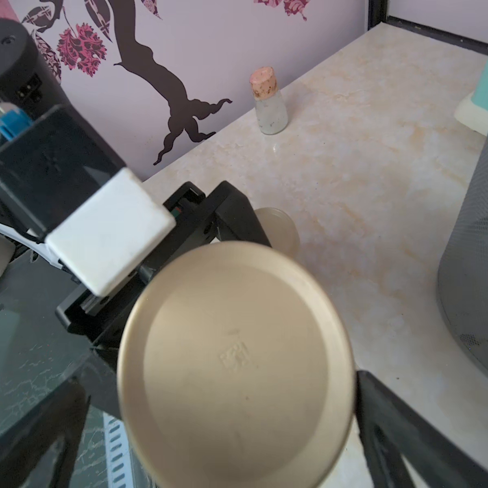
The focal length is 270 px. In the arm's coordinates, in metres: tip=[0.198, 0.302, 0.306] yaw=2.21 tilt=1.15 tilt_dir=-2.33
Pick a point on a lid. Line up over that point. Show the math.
Lid: at (234, 363)
Where the gripper would land: (220, 390)
Gap right in the image ≈ 0.006 m
Gap up in the image ≈ 0.007 m
Image right, in the arm's axes = (cos(yaw), sin(yaw)) = (cos(2.21), sin(2.21)) = (-0.597, 0.803)
Image up, in the arm's axes = (-sin(yaw), cos(yaw)) = (-0.803, -0.597)
Move = gap right * image right + gap up * image up = 0.006 * (-0.597, 0.803) + 0.007 * (-0.803, -0.597) = (-0.009, 0.001) m
Target = tip + move = (0.198, 0.302) + (-0.009, 0.001) = (0.189, 0.303) m
Length of the move = sqrt((-0.009)^2 + 0.001^2) = 0.009 m
Already lined up (within 0.02 m)? 0.009 < 0.02, so yes
